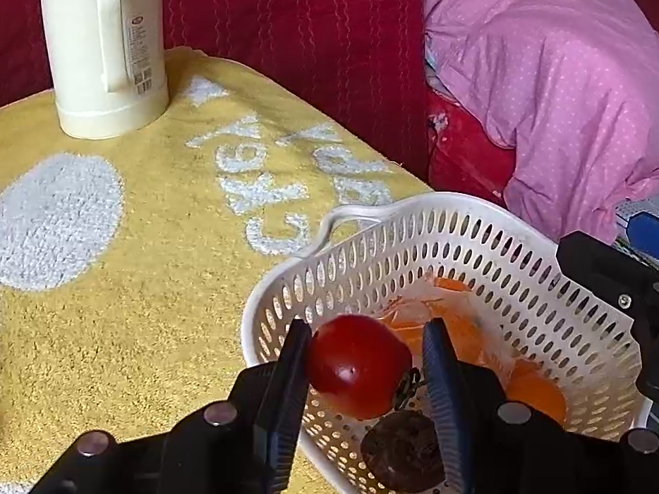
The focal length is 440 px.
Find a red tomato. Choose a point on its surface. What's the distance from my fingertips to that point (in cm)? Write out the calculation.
Where the fingertips would meet: pixel (365, 333), depth ≈ 13.1 cm
Red tomato: pixel (358, 366), depth ≈ 10.3 cm
Forward = object depth − fingertip depth = 10.3 − 13.1 = -2.8 cm
Right of the fingertips ≈ -0.2 cm
Down from the fingertips ≈ 0.1 cm
Straight-line distance = √(forward² + right² + down²) = √((-2.8)² + (-0.2)² + 0.1²) = 2.8 cm
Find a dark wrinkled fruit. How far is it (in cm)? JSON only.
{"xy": [403, 452], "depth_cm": 17.5}
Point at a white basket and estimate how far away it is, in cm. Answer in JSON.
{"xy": [513, 249], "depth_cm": 23.6}
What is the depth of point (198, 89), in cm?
43.9
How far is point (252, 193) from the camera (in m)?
0.33
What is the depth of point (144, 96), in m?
0.37
